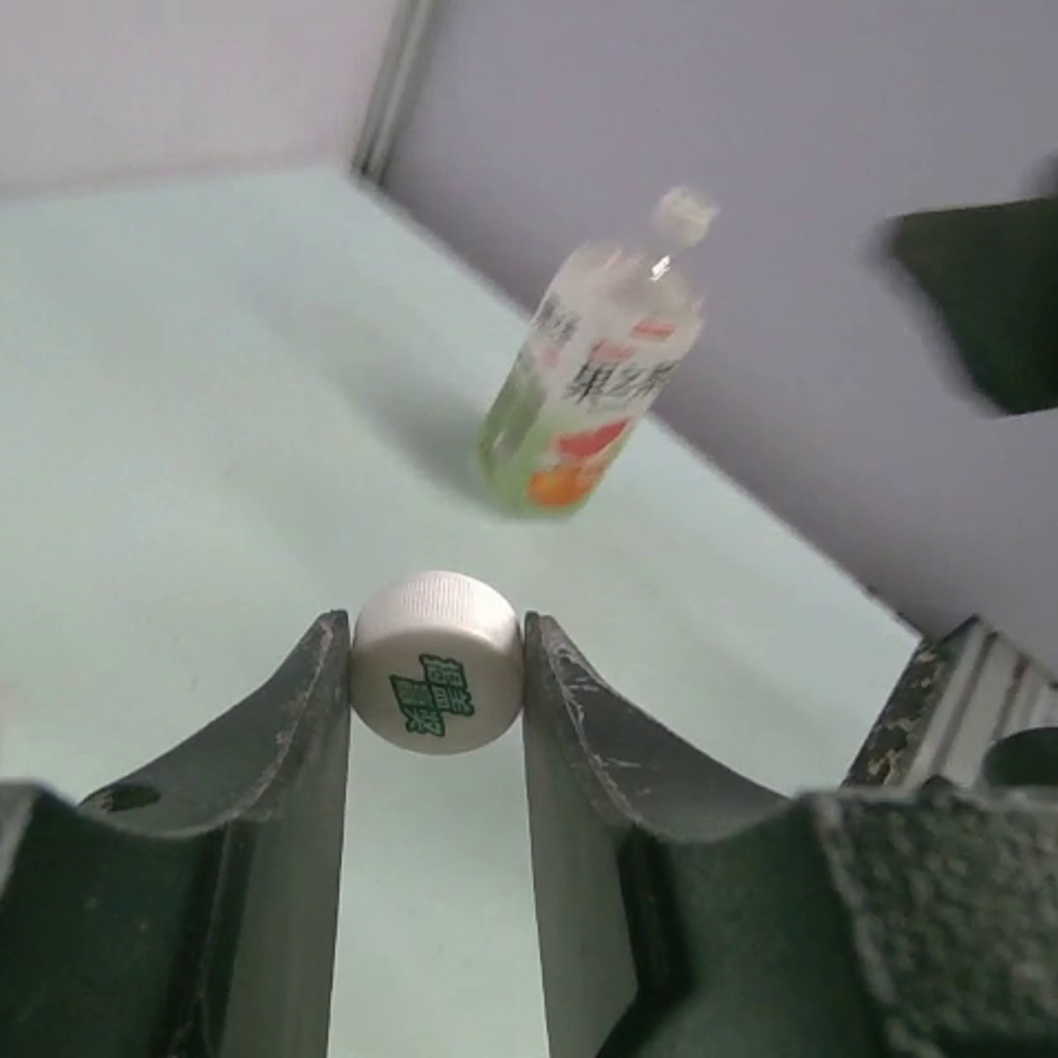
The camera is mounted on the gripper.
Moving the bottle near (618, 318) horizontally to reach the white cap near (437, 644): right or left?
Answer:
Left
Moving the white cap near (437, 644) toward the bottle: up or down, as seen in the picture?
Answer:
Up
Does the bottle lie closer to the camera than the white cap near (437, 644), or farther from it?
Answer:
Farther
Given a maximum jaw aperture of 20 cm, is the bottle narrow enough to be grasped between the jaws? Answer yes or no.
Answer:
Yes
